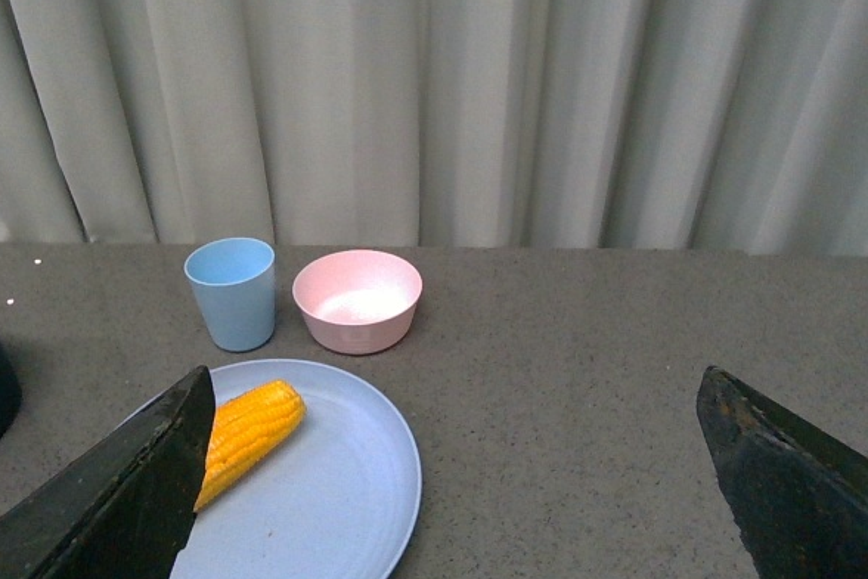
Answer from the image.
Q: Give the lateral move that would center the gripper on the corn. Tell me briefly.
A: Something like 10.7cm left.
Q: Are my fingertips within 100cm of the table before pot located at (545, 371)?
A: Yes.
Q: What forward advance puts the fingertips level with the corn? Tell me briefly.
A: About 21.4cm, forward only.
